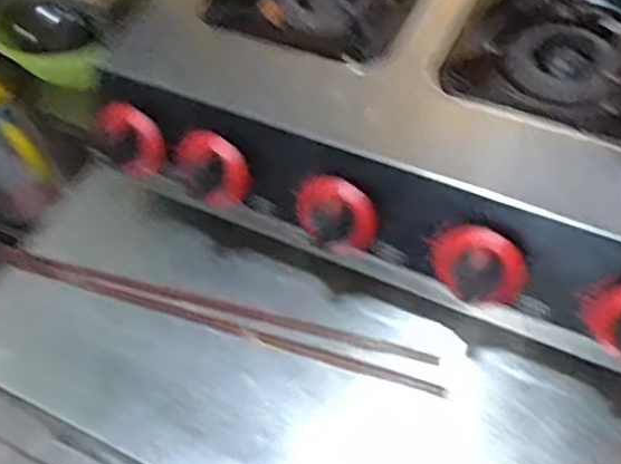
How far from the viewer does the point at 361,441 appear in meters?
0.553

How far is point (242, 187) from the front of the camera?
0.562 meters

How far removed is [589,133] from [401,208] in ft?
0.484

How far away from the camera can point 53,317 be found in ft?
2.049

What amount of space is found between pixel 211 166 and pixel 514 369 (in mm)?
287

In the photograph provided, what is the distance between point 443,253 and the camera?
1.682ft

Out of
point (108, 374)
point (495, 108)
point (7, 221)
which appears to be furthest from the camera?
point (7, 221)

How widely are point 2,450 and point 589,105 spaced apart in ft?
3.992

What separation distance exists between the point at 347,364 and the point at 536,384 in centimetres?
14.9

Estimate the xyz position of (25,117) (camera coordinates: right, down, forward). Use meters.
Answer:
(-0.483, -0.194, 1.205)

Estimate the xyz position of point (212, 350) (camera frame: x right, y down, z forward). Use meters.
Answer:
(-0.081, 0.099, 0.596)

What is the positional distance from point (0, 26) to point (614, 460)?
102.2 cm

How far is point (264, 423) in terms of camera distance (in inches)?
22.23

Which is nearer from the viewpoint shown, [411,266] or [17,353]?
[411,266]

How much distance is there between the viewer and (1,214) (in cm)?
140.2

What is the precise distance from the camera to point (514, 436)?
54.4 centimetres

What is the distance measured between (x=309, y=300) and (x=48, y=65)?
70.4cm

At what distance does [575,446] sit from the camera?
0.537m

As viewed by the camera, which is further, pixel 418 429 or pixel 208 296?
pixel 208 296

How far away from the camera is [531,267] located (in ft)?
1.657

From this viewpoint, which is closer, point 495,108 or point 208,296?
point 495,108

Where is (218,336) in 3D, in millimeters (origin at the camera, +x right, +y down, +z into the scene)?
(-78, 88, 602)

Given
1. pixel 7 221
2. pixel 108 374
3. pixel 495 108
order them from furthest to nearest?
pixel 7 221 → pixel 108 374 → pixel 495 108
